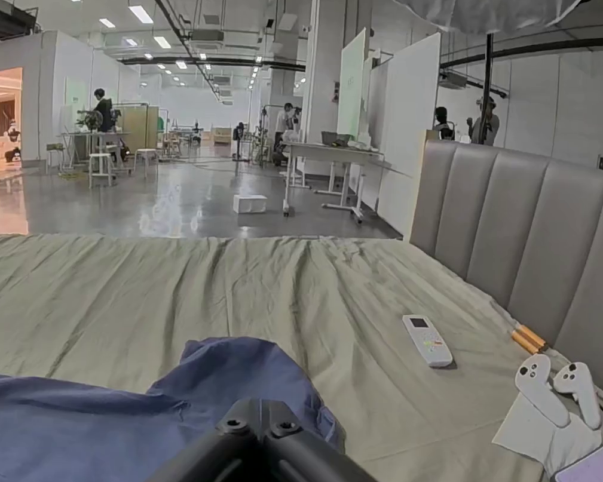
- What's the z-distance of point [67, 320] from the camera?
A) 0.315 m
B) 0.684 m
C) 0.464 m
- C)
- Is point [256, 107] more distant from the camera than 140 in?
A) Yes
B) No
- A)
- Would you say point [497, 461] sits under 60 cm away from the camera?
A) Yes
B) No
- A)
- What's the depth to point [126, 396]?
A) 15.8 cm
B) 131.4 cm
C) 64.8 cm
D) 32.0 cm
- D)
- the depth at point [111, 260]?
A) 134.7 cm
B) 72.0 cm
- B)
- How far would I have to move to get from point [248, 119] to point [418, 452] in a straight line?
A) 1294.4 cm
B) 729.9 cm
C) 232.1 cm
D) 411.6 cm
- B)
